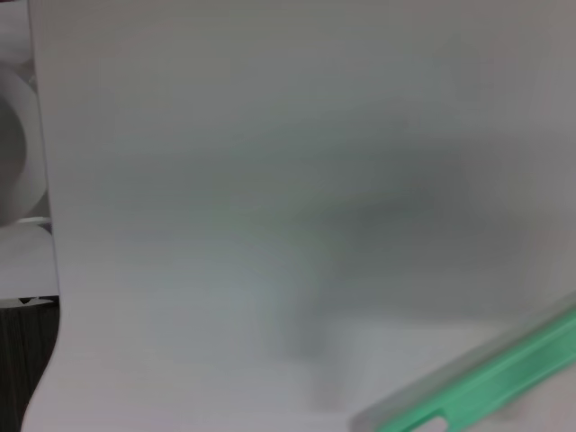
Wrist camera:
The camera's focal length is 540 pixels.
- the surface at (457, 31) z-depth: 199 millimeters.
- the green stick @ (486, 382) camera range: 202 millimeters.
- Euclidean the surface at (562, 177)–the green stick @ (486, 382): 80 millimeters.
